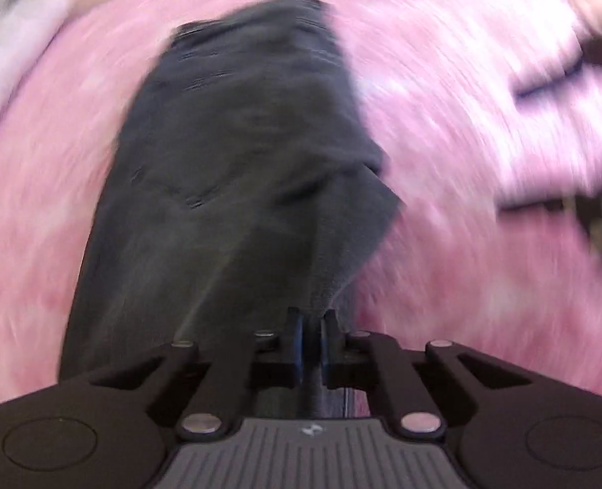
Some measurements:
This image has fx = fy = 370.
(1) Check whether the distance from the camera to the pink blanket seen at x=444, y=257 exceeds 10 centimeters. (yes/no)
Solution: Yes.
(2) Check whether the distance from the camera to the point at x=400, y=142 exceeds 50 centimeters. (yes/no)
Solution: No.
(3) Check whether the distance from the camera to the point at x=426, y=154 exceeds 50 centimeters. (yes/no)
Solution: No.
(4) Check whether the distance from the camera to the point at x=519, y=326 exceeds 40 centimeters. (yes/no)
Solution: No.
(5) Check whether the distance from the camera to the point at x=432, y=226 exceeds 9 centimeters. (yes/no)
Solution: Yes.
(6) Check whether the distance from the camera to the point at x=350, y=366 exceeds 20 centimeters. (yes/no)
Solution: No.
